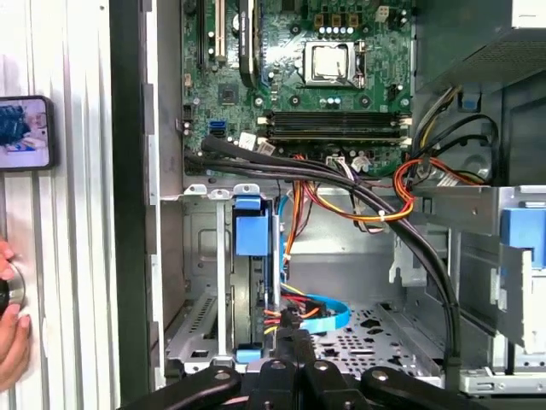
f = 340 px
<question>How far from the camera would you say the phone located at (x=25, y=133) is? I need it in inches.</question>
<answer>14.3 inches</answer>
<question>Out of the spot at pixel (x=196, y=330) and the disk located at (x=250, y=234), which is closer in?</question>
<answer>the disk located at (x=250, y=234)</answer>
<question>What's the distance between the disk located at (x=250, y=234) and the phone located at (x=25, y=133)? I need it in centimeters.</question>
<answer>30.4 centimeters</answer>
